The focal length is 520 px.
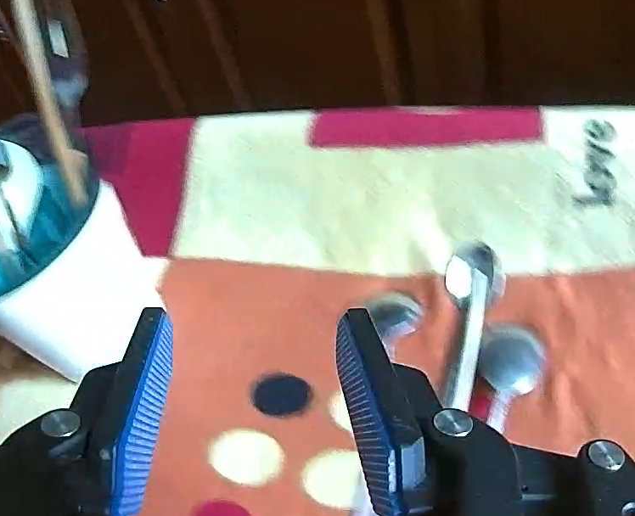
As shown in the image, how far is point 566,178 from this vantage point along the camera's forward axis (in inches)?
11.79

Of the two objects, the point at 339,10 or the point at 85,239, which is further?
the point at 339,10

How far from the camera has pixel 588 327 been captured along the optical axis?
272mm

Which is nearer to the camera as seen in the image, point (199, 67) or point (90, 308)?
point (90, 308)

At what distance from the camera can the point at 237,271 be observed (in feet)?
1.174

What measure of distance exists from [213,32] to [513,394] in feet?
2.339

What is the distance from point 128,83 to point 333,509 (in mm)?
865

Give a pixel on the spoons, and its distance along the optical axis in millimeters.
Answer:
(513, 361), 267 millimeters

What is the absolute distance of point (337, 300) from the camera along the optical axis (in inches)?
12.84

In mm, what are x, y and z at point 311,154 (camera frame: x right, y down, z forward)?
(-4, -71, 356)

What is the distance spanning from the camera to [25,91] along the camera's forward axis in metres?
0.959

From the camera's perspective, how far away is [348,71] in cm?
77.0

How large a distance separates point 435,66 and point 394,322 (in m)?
0.542

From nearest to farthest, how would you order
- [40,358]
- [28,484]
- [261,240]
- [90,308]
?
[28,484], [90,308], [40,358], [261,240]

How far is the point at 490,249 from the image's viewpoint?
0.307 metres

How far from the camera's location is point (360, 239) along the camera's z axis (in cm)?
34.1

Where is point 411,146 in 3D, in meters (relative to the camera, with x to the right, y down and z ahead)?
(0.062, -0.072, 0.335)

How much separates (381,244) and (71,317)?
0.634 feet
